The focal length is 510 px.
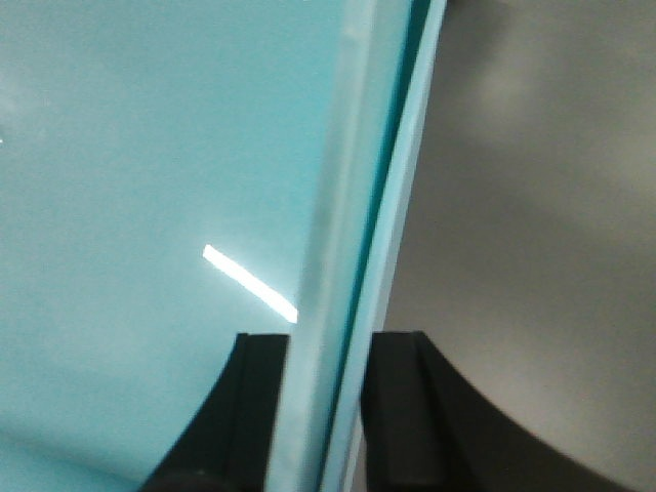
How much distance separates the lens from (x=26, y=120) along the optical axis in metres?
0.210

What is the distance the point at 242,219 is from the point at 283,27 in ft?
0.281

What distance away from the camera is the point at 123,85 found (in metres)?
0.211

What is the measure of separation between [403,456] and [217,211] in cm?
16.0

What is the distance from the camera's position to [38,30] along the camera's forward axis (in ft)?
0.689

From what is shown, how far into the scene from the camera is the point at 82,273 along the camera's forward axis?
0.218 meters

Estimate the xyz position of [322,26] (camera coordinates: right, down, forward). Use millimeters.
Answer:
(-2, -87, 217)

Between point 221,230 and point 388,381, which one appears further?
point 221,230

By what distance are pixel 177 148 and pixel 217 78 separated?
1.37 inches

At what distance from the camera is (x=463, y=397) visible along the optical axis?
0.282 feet

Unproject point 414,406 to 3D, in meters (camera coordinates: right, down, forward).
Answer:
(0.015, 0.031, 0.089)

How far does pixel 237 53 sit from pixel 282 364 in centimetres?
16.3

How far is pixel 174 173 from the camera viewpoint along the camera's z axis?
0.217 metres

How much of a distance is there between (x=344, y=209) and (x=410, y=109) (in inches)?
1.33

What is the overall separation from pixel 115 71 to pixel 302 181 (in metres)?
0.090

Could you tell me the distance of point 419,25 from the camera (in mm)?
120

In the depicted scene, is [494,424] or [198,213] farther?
[198,213]

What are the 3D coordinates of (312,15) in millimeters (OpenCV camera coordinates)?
(-6, -91, 218)

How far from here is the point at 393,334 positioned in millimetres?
109

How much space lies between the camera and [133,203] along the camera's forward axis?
0.219 metres

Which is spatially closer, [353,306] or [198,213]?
[353,306]
